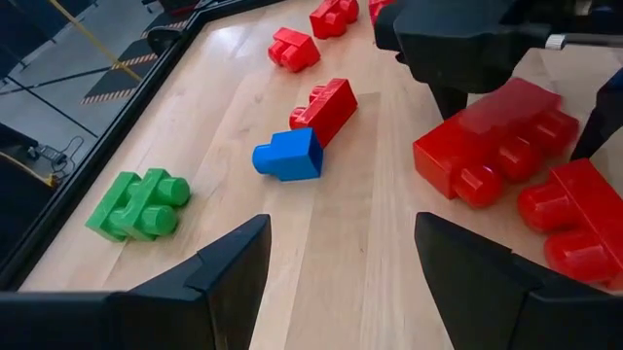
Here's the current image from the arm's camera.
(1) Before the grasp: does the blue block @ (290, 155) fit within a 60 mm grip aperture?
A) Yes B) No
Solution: A)
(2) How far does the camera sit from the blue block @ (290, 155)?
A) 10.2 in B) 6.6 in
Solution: A)
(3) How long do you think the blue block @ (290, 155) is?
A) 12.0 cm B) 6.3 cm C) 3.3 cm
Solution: B)
